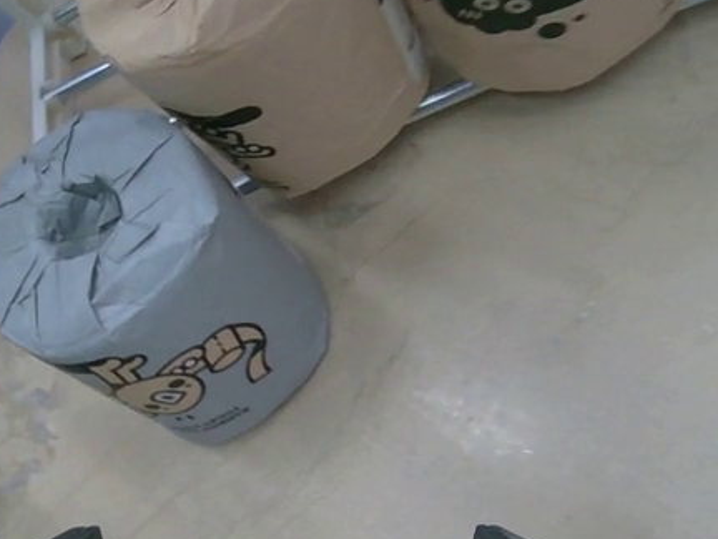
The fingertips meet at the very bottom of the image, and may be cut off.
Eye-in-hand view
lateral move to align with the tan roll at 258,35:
left 0.007 metres
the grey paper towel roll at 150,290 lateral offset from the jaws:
left 0.043 metres
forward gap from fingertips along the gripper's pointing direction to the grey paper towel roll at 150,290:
0.104 metres
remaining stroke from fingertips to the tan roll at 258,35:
0.155 metres
